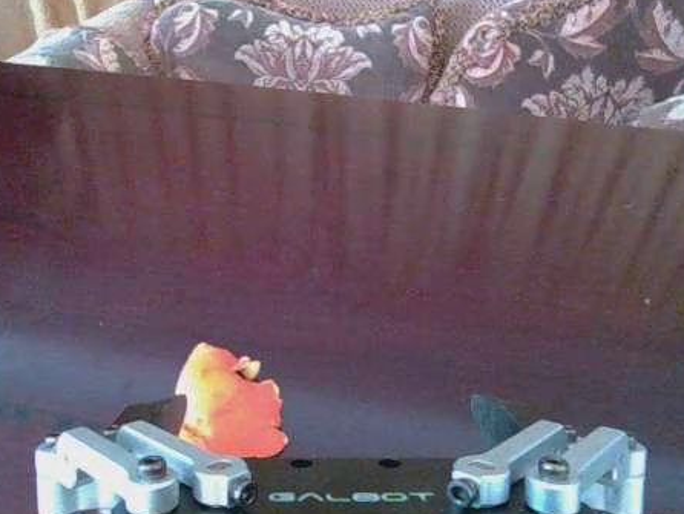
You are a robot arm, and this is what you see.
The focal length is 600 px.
nearer the camera? the spot at pixel (603, 135) or the spot at pixel (72, 411)
the spot at pixel (72, 411)
How far into the scene is the orange scrap at pixel (227, 399), counting from the camera? A rough figure will do.
23cm
Camera-to-spot at pixel (563, 22) range? A rough figure will do.
129cm
In this image, is the spot at pixel (525, 200) over 20cm away from the camera? Answer yes or no.
yes
